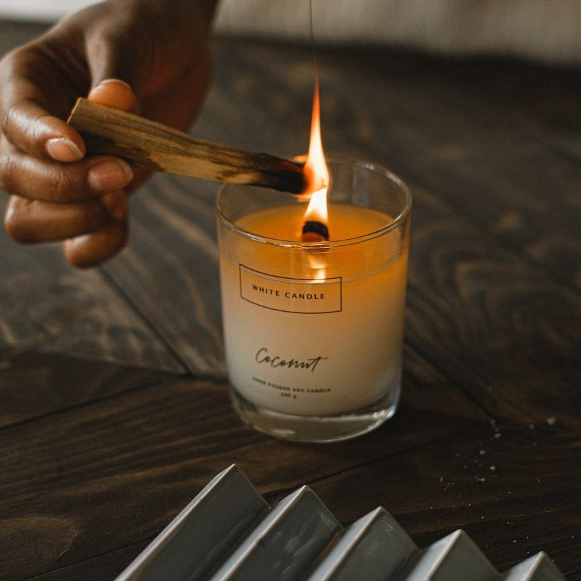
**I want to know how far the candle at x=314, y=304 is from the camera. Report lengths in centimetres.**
The depth is 52.5 cm.

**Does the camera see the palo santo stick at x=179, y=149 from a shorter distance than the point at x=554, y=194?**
yes

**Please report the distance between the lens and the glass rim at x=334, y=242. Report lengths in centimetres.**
51.1 cm from the camera.

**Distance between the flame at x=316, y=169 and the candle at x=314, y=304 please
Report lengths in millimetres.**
My estimate is 60 mm.

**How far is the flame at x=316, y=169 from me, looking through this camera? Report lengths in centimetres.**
54.5 cm.

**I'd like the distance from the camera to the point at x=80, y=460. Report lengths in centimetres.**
The camera is 54.5 cm from the point at x=80, y=460.

